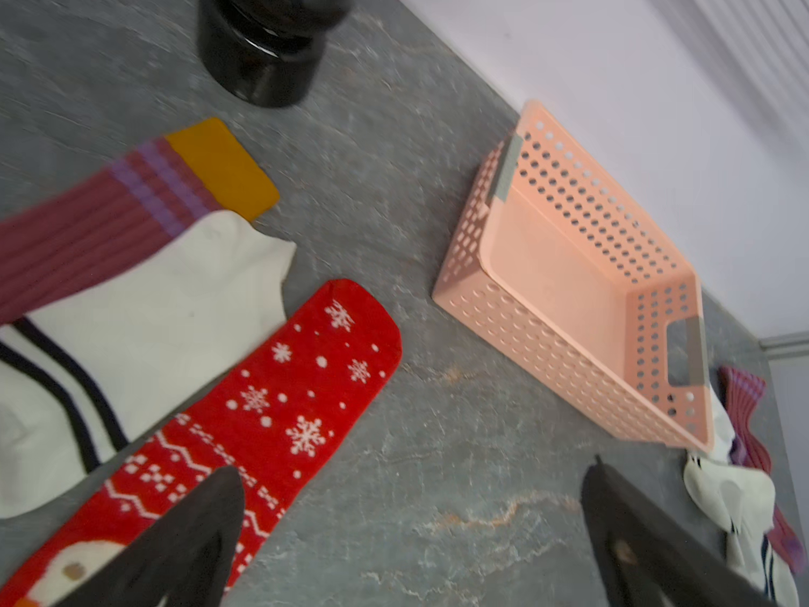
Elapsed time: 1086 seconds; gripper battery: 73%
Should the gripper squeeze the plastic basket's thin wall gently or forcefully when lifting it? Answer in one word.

Gently

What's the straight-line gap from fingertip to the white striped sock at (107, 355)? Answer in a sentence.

I estimate 191 mm.

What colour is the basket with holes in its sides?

Peach pink

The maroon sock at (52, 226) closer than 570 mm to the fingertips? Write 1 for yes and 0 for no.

1

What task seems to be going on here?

The gripper seems to be sorting socks, perhaps matching pairs or putting them in the basket.

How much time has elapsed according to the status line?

1086 seconds

